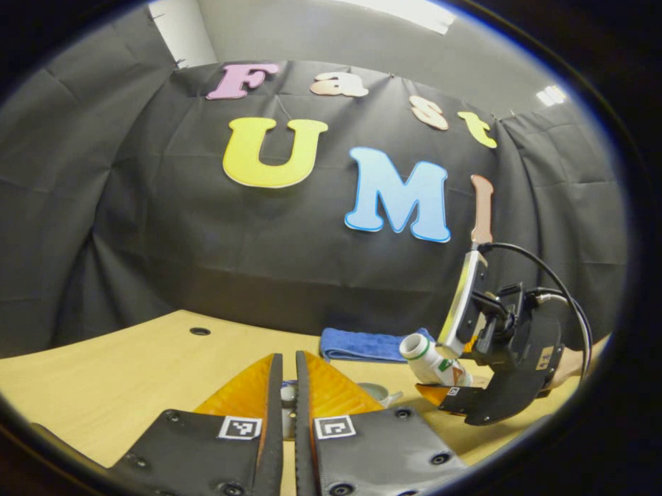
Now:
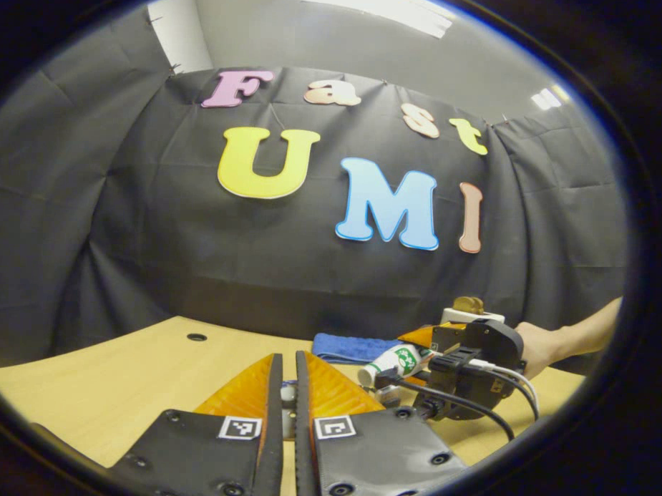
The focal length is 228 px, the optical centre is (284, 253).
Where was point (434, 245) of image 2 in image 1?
[445, 238]
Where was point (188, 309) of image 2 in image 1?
[192, 302]
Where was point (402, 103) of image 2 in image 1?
[410, 95]
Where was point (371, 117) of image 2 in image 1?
[379, 108]
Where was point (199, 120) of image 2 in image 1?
[204, 112]
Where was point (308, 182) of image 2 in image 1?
[315, 172]
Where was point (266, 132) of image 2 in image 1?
[272, 122]
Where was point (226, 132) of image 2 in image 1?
[232, 123]
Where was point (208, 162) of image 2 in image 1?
[213, 153]
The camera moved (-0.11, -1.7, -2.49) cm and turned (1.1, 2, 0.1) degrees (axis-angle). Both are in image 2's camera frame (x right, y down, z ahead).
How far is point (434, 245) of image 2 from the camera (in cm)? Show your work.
Same point in image 1: (445, 238)
Lens distortion: too large to triangulate
Depth ≈ 69.2 cm
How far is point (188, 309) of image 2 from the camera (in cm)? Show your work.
Same point in image 1: (192, 302)
Lens distortion: too large to triangulate
Depth ≈ 73.4 cm
